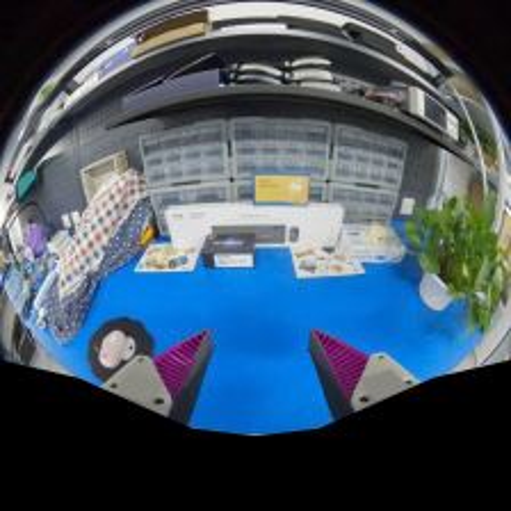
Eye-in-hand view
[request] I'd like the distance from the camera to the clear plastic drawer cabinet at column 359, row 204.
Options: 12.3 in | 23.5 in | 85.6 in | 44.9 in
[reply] 23.5 in
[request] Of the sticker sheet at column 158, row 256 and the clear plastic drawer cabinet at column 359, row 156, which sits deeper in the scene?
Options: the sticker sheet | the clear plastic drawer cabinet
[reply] the sticker sheet
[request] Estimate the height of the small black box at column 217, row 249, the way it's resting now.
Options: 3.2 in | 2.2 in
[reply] 2.2 in
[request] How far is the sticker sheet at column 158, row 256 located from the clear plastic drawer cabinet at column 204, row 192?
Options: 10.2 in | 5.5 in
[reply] 10.2 in
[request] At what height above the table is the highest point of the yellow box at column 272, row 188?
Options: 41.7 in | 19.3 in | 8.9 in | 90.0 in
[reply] 8.9 in
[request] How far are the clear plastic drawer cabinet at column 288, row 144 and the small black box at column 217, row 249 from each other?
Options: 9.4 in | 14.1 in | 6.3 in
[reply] 14.1 in
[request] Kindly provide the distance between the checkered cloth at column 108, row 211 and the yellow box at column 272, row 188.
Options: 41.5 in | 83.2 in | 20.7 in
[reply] 20.7 in
